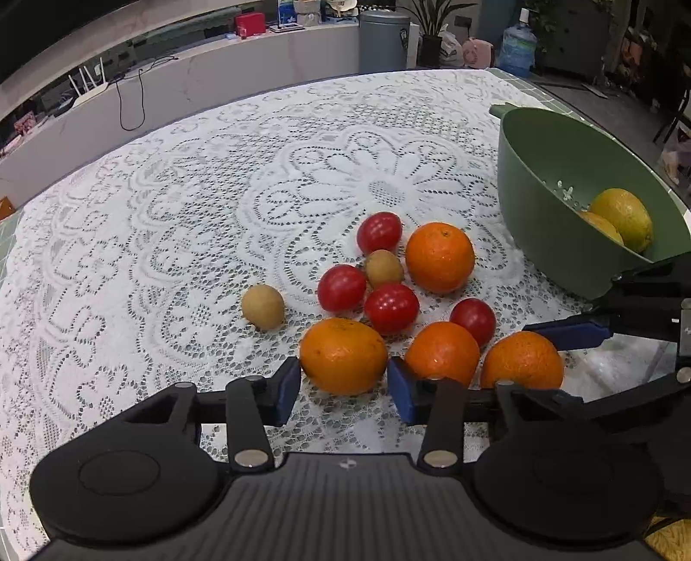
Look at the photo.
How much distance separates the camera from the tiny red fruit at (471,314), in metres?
The tiny red fruit at (471,314) sits about 0.175 metres away.
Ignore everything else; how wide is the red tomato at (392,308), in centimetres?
My estimate is 3.0 centimetres.
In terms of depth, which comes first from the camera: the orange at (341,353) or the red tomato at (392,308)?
The nearer one is the orange.
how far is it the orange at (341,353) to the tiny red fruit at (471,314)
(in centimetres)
Close to 8.2 centimetres.
